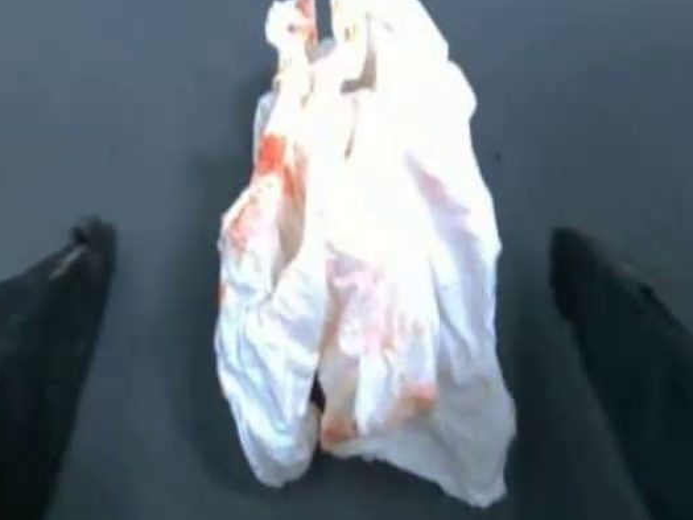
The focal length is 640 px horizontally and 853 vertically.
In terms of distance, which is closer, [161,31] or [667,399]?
[667,399]

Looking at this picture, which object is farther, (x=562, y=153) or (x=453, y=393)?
(x=562, y=153)

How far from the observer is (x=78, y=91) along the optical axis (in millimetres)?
128

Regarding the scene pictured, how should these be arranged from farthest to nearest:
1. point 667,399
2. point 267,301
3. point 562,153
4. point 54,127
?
point 562,153 → point 54,127 → point 667,399 → point 267,301

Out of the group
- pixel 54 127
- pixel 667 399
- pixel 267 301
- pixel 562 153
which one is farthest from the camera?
pixel 562 153

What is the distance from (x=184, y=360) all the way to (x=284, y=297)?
1.30 inches

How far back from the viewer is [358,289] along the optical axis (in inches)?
3.15

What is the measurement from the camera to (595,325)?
117 mm

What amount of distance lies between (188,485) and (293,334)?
29 mm

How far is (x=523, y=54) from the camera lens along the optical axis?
0.163 meters

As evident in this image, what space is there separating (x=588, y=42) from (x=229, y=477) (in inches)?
5.02

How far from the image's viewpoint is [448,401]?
0.088 meters

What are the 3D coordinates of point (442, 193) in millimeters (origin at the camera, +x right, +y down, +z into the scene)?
(12, -6, 85)

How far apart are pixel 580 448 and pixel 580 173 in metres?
0.052

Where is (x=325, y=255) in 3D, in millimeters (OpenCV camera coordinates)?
(-3, 0, 79)

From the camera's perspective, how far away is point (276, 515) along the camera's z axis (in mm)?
95

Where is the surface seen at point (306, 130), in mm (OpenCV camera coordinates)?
(-5, -13, 84)

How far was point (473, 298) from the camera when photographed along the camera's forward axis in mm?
87

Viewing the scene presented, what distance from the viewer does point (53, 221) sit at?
0.113 meters

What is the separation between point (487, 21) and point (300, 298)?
0.109m

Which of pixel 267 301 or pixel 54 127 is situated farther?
pixel 54 127

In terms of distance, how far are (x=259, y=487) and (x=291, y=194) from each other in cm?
3.6

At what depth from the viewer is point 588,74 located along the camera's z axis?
0.164 metres
